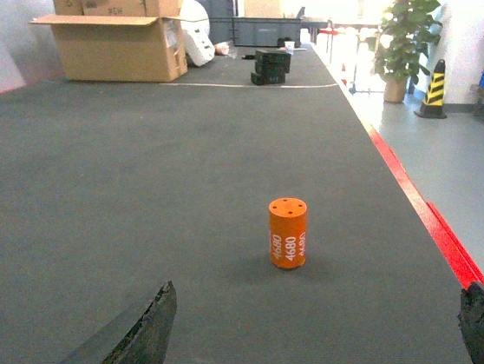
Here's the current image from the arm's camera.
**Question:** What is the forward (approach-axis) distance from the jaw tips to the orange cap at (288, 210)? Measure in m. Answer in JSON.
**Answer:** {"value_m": 0.277}

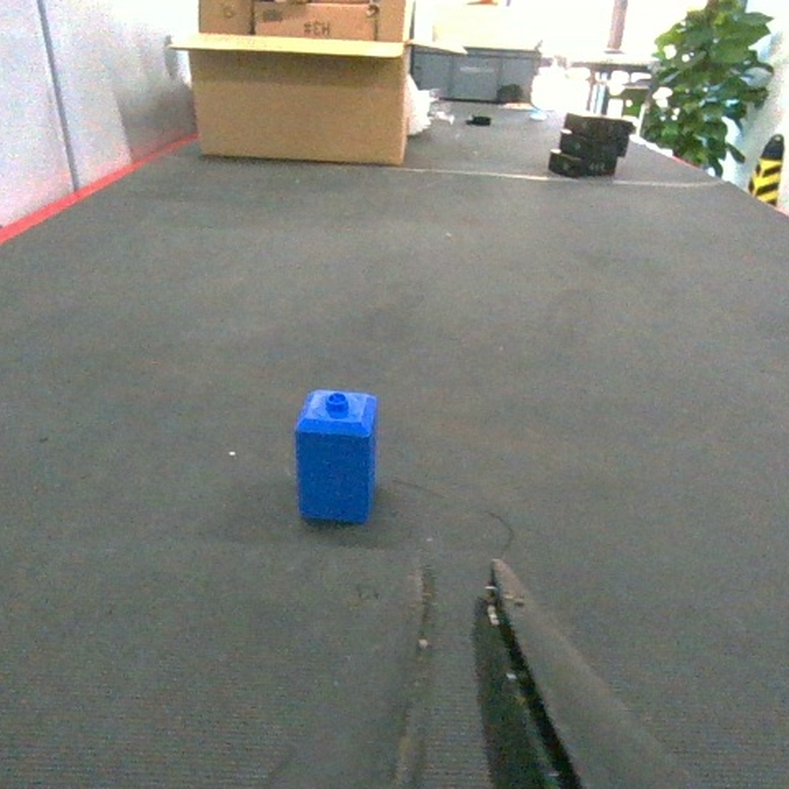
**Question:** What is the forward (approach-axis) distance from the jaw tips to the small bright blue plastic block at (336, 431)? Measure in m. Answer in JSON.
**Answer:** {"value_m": 0.256}

